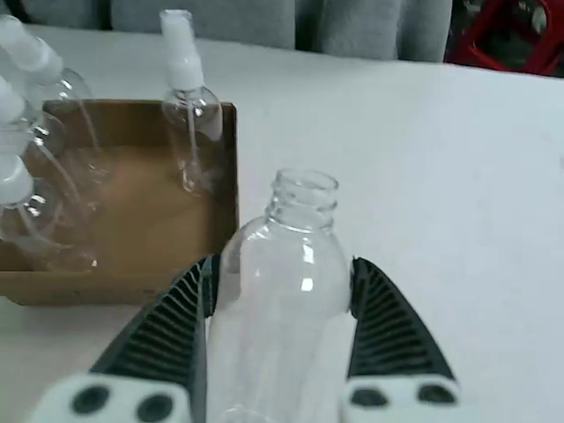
<question>Check: point column 474, row 220 nearer than 0.26 m to camera? (Y/N)</question>
<answer>N</answer>
<question>If you measured from the camera, would point column 378, row 204 or point column 369, row 59 be closer?</question>
<answer>point column 378, row 204</answer>
<question>Looking at this photo, what's the depth of point column 19, row 272? Give it in metres.</question>
<answer>0.239 m</answer>
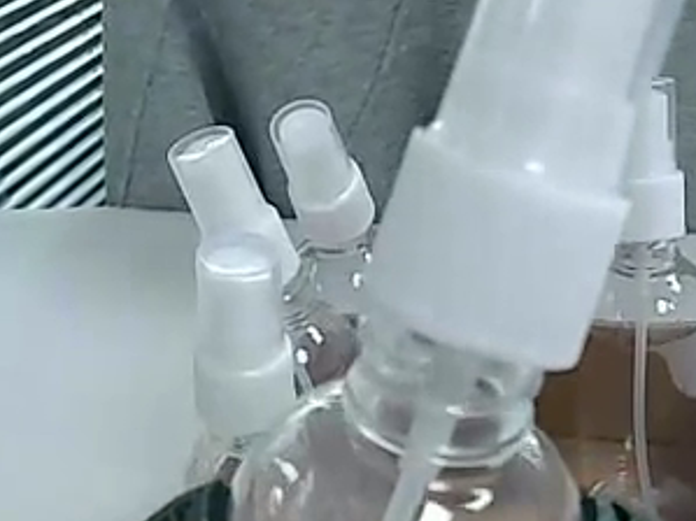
<question>Check: point column 673, row 489 nearer than 0.48 m to camera? (Y/N)</question>
<answer>Y</answer>
<question>If you measured from the camera, would point column 161, row 266 or point column 126, row 380 be closer?</question>
<answer>point column 126, row 380</answer>
<question>Looking at this photo, what's the depth of point column 322, row 208? Give it in metres.</question>
<answer>0.320 m</answer>
